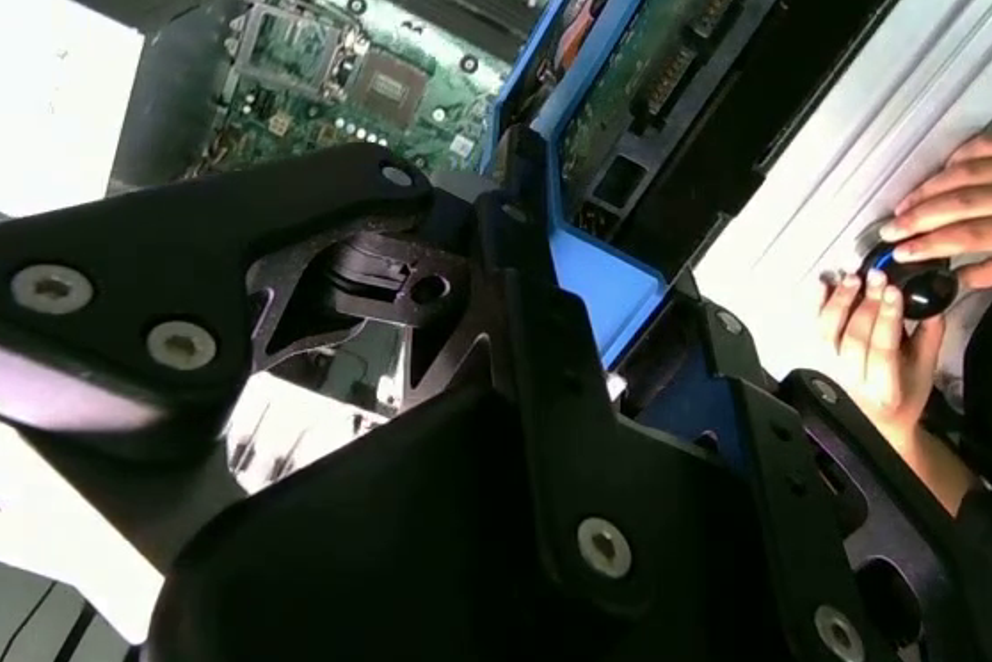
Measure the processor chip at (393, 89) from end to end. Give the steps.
True size ~ 4.0 cm
Edge pixels: (360, 73), (419, 102)
Size in the image = sqrt((419 - 360)**2 + (102 - 73)**2) = 66 px
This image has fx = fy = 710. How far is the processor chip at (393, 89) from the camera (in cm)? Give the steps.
Depth = focal length * true size / size in the image = 710 * 4.0 / 66 = 43.0 cm
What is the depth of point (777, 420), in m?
0.100
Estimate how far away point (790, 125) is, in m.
0.126
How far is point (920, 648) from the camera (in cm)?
9.0
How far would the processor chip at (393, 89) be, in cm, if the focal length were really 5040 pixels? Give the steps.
Depth = focal length * true size / size in the image = 5040 * 4.0 / 66 = 305.5 cm
